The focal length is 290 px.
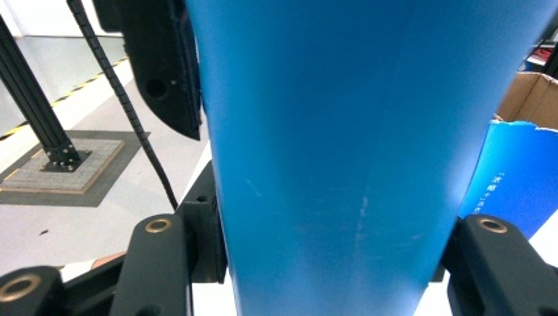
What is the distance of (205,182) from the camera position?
0.090m

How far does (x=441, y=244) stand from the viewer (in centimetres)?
6.8

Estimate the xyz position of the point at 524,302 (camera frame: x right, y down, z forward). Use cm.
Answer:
(4.4, 2.6, 5.1)

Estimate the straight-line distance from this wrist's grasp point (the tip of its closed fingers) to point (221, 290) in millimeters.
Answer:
206

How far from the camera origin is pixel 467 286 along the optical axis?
67 mm

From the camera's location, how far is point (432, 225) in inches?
2.45

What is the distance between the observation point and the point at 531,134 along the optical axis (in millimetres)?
217

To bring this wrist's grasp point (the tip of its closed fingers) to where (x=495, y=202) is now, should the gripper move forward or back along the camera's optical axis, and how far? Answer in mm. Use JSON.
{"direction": "forward", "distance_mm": 149}

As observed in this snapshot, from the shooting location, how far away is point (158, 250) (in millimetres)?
62

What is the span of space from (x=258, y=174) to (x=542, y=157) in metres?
0.276

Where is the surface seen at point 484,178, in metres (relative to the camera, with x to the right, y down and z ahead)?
(0.179, 0.018, 0.246)

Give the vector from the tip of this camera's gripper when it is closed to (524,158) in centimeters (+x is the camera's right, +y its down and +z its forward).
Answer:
(19.1, -0.6, 11.8)

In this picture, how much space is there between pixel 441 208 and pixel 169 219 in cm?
6.4

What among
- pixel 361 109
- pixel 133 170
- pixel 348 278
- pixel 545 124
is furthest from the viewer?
pixel 133 170

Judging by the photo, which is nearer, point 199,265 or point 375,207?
point 375,207

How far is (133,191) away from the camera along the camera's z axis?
1.326 metres

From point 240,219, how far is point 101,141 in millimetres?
1852

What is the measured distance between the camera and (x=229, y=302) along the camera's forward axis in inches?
10.29

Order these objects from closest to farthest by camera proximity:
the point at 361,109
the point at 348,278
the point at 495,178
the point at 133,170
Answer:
the point at 361,109, the point at 348,278, the point at 495,178, the point at 133,170

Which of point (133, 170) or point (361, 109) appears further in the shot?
point (133, 170)

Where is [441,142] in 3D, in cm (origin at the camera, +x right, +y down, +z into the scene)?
(2.9, -0.3, 5.0)

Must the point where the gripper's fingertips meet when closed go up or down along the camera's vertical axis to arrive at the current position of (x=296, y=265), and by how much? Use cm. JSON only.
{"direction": "down", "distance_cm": 1.9}

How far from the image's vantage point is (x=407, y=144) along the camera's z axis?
1.94 inches

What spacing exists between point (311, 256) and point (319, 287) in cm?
1.2

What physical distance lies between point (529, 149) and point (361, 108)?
25.8 cm

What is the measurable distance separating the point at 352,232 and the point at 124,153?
1.716m
